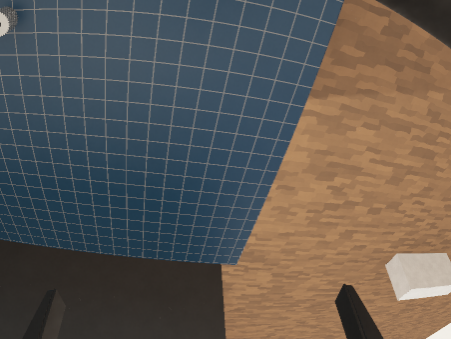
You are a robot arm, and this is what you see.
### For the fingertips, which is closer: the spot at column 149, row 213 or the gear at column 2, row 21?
the gear at column 2, row 21

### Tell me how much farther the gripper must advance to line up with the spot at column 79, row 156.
approx. 24.2 cm

